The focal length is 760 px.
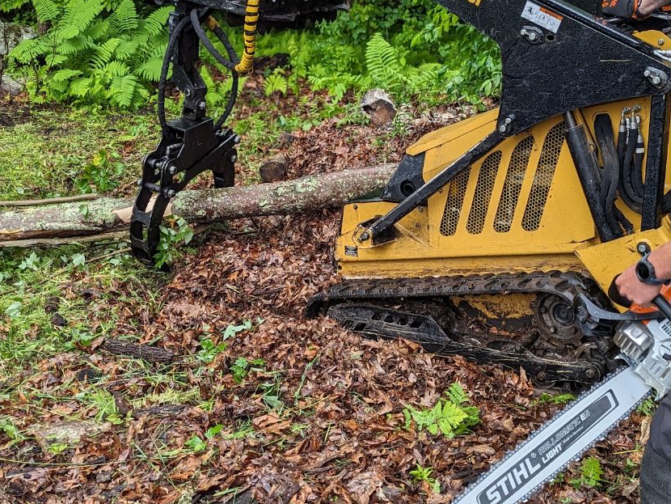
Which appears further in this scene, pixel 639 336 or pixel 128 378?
pixel 128 378

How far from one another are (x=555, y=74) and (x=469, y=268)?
136cm

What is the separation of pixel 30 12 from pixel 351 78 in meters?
5.00

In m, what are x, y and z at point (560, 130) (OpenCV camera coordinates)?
(1.30, -0.70, 4.35)

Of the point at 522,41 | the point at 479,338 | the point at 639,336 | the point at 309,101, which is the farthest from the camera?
the point at 309,101

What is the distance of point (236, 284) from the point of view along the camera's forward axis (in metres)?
5.93

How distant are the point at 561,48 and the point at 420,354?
205 centimetres

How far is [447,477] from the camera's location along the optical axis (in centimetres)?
397

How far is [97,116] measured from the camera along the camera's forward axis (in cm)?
917

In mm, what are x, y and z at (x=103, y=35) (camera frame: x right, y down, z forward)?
(-3005, -2803, 9795)

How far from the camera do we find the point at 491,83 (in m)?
7.71

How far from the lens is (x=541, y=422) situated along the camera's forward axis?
14.4ft

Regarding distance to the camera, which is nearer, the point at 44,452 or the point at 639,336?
the point at 639,336

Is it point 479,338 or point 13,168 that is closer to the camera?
point 479,338

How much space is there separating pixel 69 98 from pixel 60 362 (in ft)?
18.1

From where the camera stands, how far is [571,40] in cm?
401

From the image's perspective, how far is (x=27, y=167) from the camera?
780cm

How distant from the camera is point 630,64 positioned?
12.8ft

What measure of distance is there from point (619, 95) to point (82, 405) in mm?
3587

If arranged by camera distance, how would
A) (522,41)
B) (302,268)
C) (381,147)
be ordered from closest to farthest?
(522,41)
(302,268)
(381,147)

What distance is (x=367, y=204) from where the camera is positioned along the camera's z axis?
17.0 ft

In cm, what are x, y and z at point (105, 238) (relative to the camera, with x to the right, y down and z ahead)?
(-185, -11, 619)

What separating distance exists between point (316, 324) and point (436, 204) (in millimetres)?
1193
